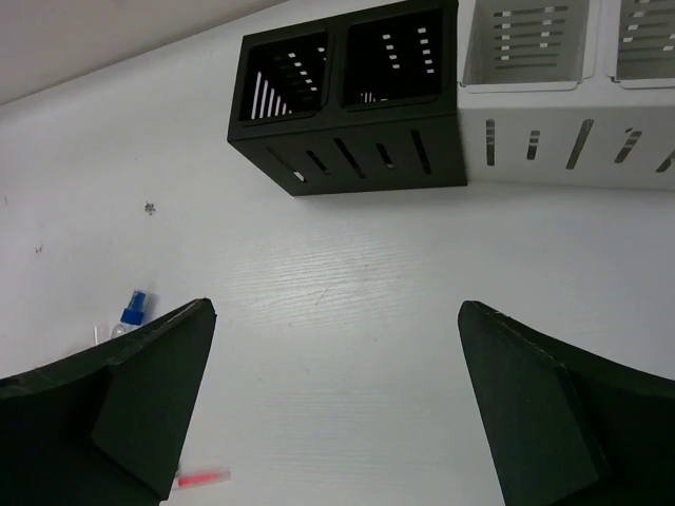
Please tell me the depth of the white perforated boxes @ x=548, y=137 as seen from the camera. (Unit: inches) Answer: 11.8in.
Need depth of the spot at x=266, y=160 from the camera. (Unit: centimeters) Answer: The depth is 38.0cm.
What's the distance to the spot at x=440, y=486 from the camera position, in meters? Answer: The spot at x=440, y=486 sits about 0.342m away.
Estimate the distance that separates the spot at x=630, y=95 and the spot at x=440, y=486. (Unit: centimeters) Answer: It's about 31.9cm.
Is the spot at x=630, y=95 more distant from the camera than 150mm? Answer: yes
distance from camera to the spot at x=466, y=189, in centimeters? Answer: That's 40.0cm.
